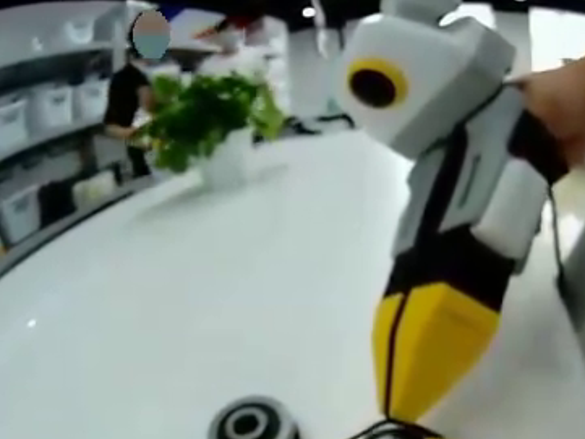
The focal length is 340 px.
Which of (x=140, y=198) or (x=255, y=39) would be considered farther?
(x=255, y=39)

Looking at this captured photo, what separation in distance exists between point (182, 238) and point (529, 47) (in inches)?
210.52

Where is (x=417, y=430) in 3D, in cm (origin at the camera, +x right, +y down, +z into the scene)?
(4.7, 8.3, 11.2)

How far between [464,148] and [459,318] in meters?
0.08

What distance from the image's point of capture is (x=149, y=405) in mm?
183

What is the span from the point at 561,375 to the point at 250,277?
266mm

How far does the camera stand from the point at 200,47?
2.96 metres

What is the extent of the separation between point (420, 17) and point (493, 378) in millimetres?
183

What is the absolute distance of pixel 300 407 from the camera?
0.16m

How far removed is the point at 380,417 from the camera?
0.464 ft

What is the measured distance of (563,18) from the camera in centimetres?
329.6

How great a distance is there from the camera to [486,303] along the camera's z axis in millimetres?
95

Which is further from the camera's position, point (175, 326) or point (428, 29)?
point (175, 326)

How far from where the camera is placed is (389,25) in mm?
125

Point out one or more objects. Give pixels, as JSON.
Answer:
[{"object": "thin black rubber ring", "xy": [392, 425]}]

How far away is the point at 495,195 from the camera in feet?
0.32

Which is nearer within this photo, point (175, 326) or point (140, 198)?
point (175, 326)

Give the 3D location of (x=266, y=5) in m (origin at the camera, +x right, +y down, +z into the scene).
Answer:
(-0.574, -3.045, 4.258)
